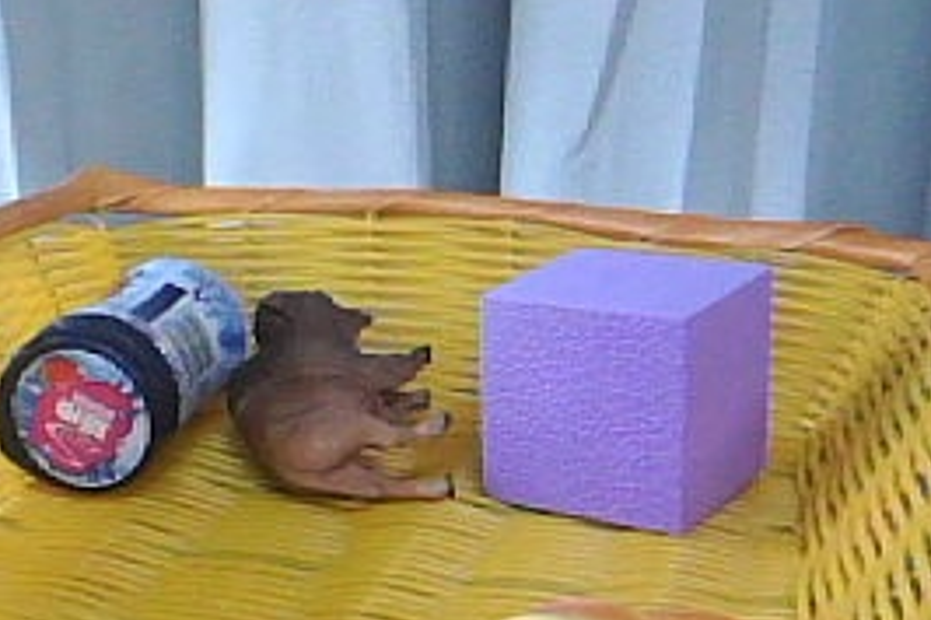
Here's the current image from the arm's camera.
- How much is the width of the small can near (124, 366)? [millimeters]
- 44 millimetres.
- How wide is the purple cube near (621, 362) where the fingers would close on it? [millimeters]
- 80 millimetres.
